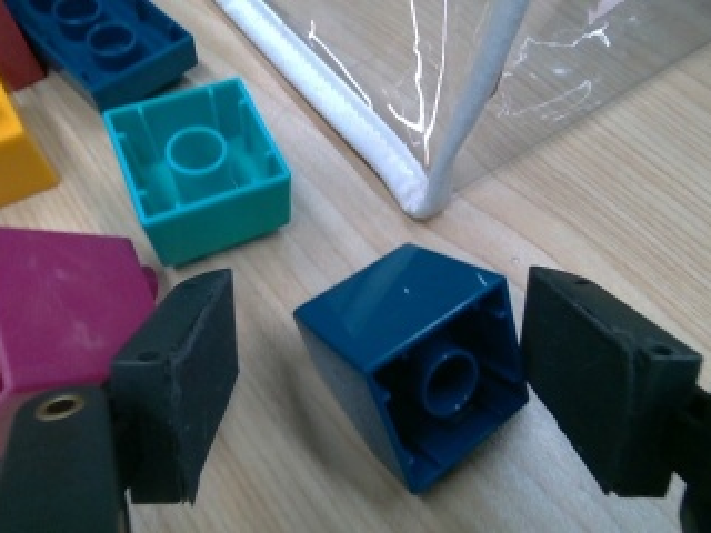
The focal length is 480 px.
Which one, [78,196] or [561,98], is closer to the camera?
[78,196]

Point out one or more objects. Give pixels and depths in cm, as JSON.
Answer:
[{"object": "dark blue brick", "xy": [414, 363], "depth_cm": 8.1}]

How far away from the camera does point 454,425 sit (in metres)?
0.097

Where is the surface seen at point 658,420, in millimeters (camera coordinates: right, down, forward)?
(39, 20, 63)

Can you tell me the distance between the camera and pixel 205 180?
10.3 centimetres

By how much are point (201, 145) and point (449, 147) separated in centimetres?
5.6

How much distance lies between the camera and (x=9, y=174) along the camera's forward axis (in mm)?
109

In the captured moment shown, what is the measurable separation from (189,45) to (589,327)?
12.0 cm

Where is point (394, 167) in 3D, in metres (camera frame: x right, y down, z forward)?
(0.010, -0.026, 0.127)

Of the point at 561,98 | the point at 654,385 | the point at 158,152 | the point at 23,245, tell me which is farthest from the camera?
the point at 561,98

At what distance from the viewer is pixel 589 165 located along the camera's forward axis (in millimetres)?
144

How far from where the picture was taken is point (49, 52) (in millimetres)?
124

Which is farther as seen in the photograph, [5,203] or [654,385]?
[5,203]

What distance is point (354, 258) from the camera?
121 mm

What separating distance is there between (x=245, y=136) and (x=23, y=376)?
7.0 centimetres

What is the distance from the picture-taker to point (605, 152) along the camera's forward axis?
0.147 m

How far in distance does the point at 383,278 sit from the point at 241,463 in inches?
1.87

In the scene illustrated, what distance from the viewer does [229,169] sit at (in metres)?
0.107
